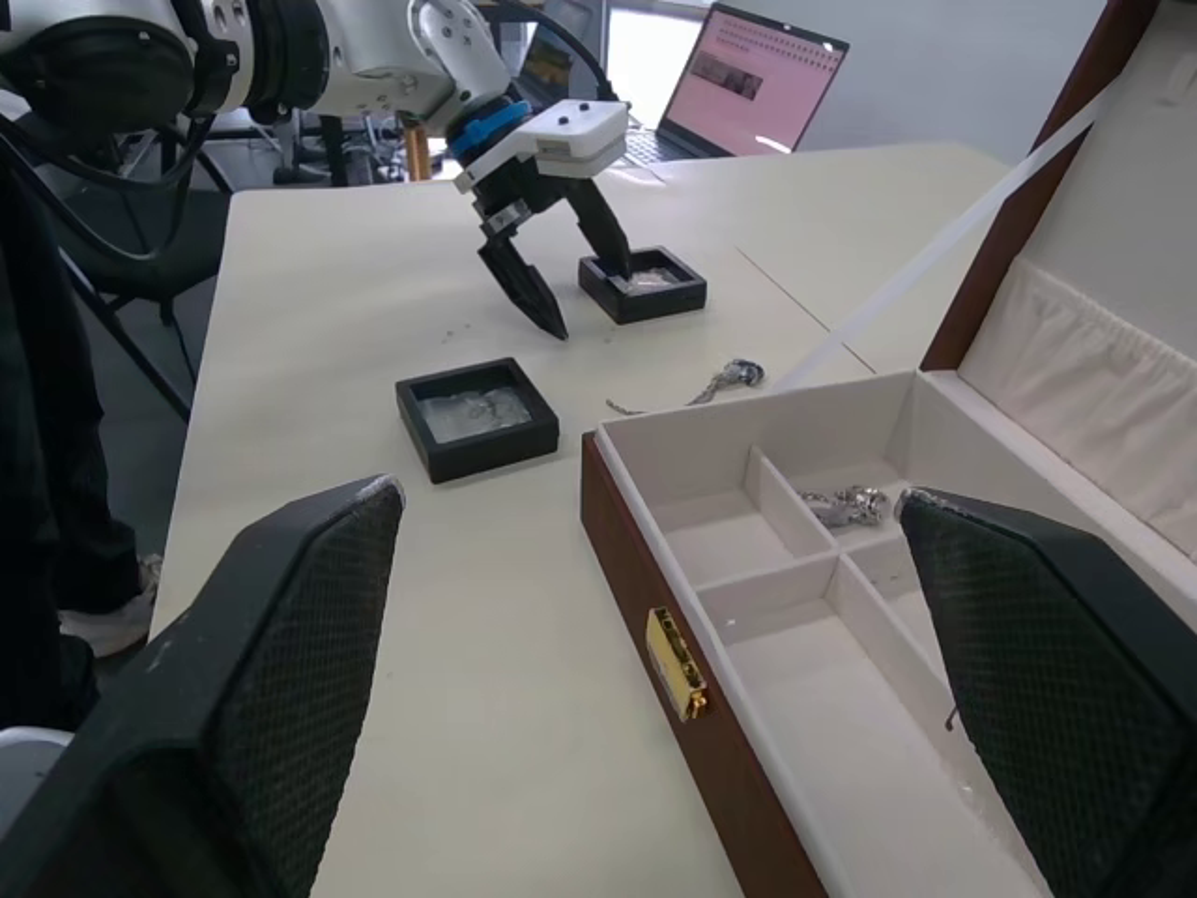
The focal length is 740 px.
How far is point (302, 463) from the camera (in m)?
0.37
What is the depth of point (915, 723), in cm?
26.1
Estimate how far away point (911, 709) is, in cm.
26.2
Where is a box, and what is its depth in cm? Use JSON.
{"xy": [479, 453], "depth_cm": 36.3}
